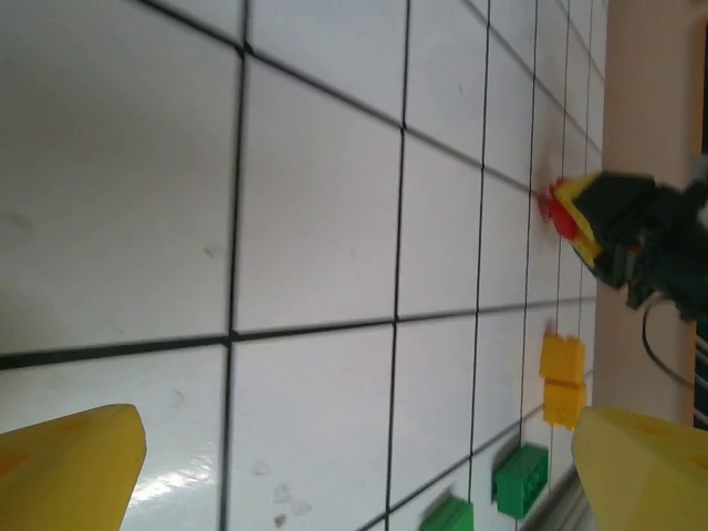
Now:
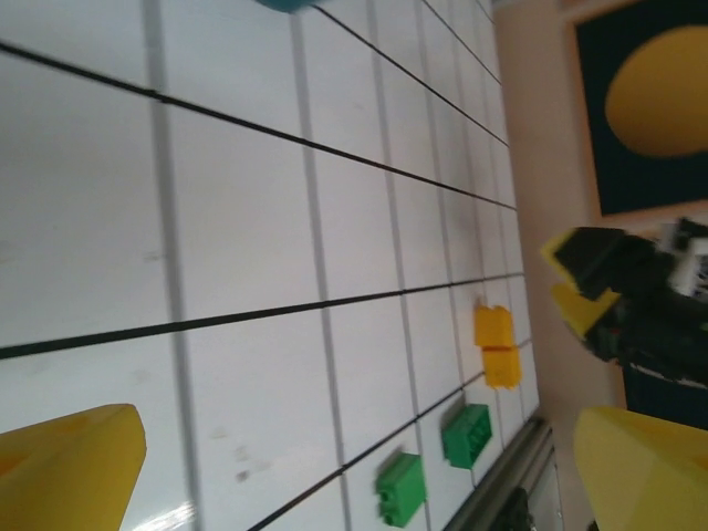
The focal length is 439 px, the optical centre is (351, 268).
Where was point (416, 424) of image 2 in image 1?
[469, 463]
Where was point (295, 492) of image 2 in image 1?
out of view
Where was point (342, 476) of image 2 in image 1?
[385, 521]
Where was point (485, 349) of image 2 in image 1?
[548, 381]
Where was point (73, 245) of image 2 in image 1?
[116, 228]
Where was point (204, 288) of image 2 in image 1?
[265, 293]
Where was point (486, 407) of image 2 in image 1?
[546, 451]
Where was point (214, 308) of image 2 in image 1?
[273, 318]
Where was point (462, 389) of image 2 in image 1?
[520, 425]
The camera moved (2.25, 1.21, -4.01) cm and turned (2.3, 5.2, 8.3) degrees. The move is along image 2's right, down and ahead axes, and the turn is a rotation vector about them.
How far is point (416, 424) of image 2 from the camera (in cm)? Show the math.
In image 1: (469, 463)
Lens distortion: small
With the camera's turn undone = (469, 463) rotated by (-2.3, -5.2, -8.3) degrees = (457, 463)
Parallax in x = 457 - 416 = 41 px
Pixels from centre = 457 - 351 = 106 px
Depth = (focal length · move right - pixels from centre · move ahead) / parallax = (439 · 2.25 - 106 · (-4.01)) / 41 = (987.75 - (-425.06)) / 41 = 1412.81 / 41 = 34.5 cm
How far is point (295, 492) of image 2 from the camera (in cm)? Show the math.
In image 1: out of view, so can't triangulate
Estimated depth ≈ 22.9 cm
